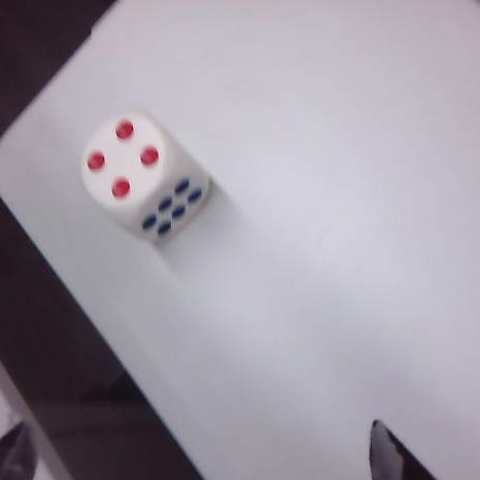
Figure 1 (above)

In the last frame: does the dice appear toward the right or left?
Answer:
left
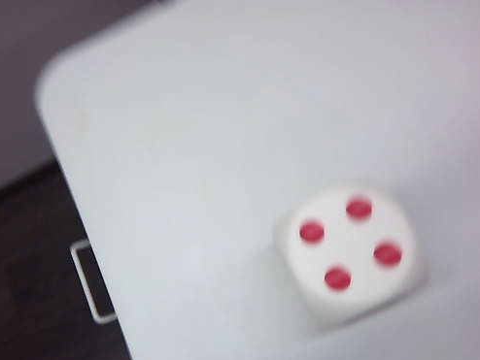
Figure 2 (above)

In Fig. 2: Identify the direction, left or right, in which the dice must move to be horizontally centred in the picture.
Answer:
left
